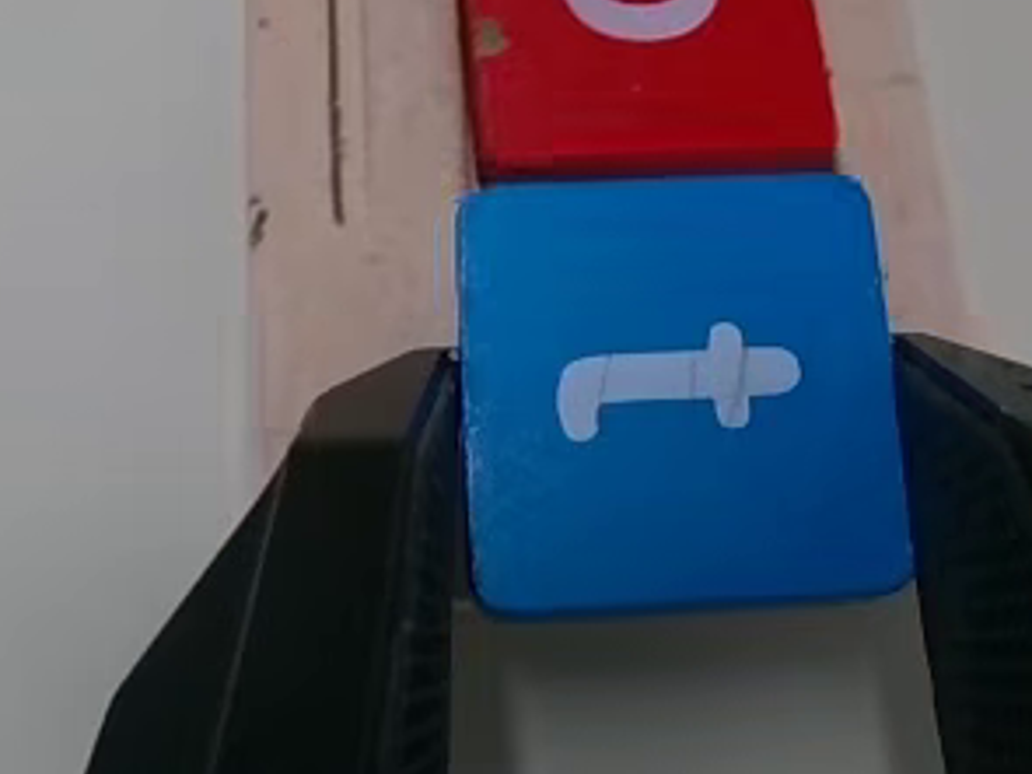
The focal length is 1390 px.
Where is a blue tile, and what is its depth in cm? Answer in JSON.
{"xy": [627, 495], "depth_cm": 9.2}
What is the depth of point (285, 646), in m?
0.07
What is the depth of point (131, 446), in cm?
11.7
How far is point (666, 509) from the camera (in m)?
0.09
